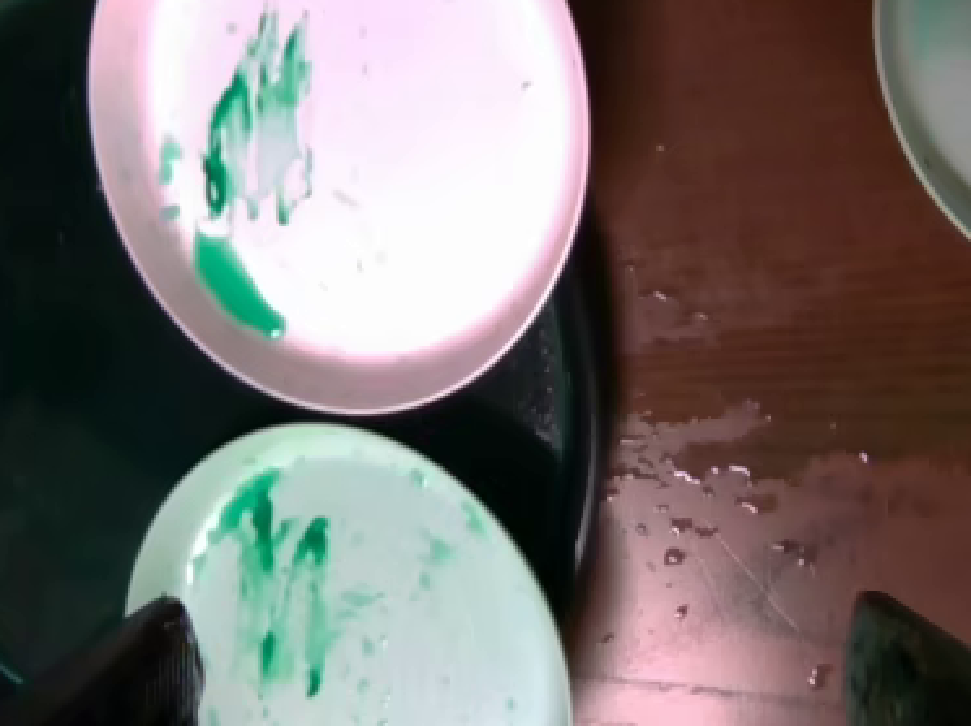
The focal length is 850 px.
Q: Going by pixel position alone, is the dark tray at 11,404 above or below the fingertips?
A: The dark tray at 11,404 appears above the fingertips in the photo.
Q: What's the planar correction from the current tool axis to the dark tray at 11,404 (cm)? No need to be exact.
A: You'd move 21 centimeters to the left and 10 centimeters down.
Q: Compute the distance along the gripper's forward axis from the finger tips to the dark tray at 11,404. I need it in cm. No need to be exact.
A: About 24 centimeters, forward only.
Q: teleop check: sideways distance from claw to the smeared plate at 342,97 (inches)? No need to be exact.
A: Should be 2 inches to the left.
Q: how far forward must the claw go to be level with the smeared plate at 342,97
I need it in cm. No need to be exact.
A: It's 21 centimeters.
